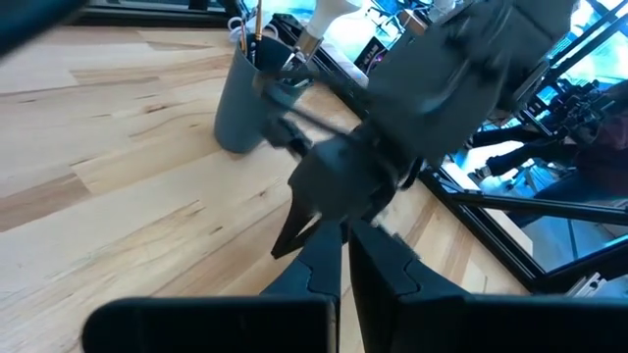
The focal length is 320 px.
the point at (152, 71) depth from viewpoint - 40 cm
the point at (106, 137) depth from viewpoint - 31 cm
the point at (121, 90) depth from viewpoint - 36 cm
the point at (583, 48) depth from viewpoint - 221 cm
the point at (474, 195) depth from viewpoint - 57 cm
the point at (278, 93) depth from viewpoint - 32 cm
